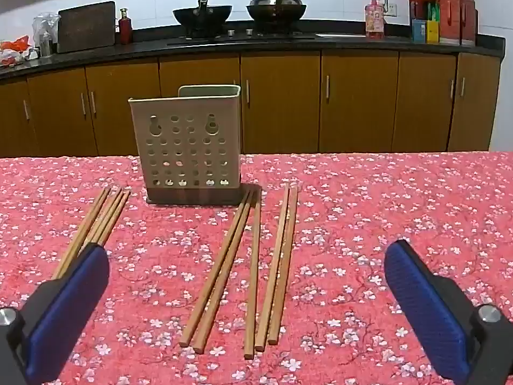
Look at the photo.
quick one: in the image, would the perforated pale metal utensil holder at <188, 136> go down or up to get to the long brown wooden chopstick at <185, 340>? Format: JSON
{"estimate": "down"}
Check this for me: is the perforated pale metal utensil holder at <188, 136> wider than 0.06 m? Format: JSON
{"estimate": true}
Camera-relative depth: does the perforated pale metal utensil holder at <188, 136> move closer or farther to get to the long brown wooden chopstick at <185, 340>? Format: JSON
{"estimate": "closer"}
